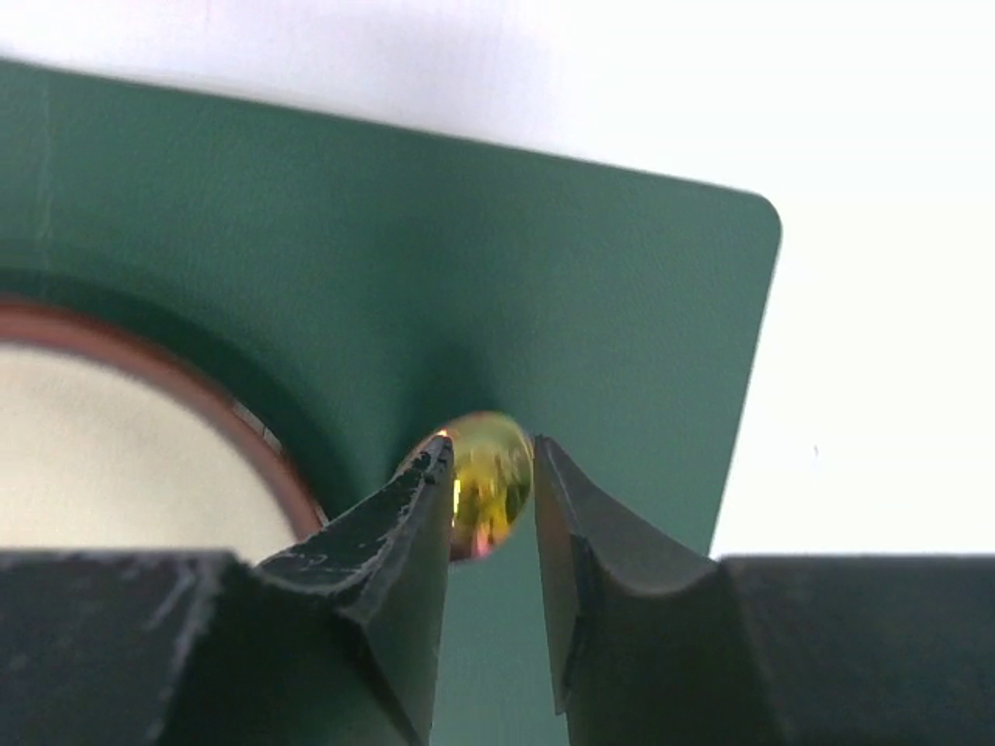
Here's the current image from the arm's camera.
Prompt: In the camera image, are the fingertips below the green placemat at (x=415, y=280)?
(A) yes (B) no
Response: A

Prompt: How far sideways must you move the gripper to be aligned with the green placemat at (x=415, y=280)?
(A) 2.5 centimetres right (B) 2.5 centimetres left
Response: B

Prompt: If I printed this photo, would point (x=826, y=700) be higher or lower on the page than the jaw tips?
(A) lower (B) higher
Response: A

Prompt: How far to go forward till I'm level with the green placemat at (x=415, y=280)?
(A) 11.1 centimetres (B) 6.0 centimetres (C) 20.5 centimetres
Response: B

